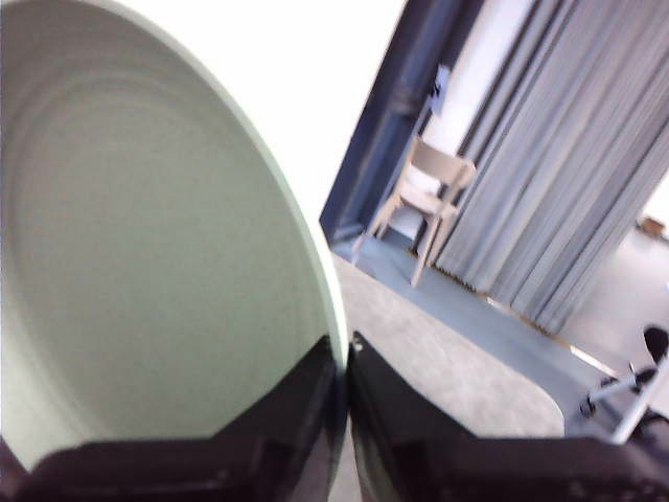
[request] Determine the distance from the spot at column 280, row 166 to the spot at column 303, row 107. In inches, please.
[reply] 46.7 inches
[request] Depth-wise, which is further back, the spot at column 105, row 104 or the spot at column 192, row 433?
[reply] The spot at column 192, row 433
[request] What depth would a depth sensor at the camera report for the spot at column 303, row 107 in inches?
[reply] 48.6 inches
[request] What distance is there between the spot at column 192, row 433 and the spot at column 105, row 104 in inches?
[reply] 4.7 inches
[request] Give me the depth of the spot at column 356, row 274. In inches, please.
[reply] 34.8 inches
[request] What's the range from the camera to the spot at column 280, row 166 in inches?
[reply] 4.2 inches
